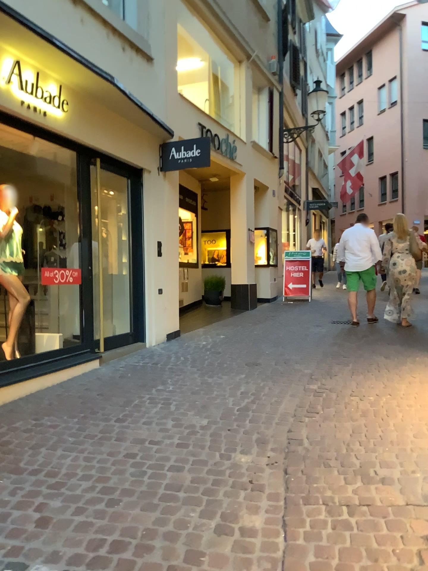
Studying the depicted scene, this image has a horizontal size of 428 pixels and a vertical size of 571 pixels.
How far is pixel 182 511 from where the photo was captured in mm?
2328

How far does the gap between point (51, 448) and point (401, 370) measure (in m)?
3.21

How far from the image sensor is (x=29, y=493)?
2484 millimetres

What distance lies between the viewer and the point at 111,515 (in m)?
2.29

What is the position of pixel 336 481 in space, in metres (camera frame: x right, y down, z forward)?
(0.67, 1.10, 2.56)

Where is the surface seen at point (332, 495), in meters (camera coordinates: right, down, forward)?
(0.61, 1.11, 2.43)

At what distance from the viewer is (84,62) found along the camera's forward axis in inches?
164

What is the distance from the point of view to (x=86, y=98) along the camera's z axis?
4.79 meters

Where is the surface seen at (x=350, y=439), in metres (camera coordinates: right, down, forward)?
(0.89, 1.04, 3.09)

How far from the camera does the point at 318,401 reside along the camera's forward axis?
3.85m

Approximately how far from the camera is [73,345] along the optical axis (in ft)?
16.3

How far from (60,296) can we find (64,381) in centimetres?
92

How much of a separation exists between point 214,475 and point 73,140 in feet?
11.3

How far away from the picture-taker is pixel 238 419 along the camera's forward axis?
352 cm

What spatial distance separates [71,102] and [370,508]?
418cm

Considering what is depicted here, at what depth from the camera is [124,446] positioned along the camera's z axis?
3045 millimetres

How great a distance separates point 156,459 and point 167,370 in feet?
6.79

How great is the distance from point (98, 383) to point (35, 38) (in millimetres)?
2967
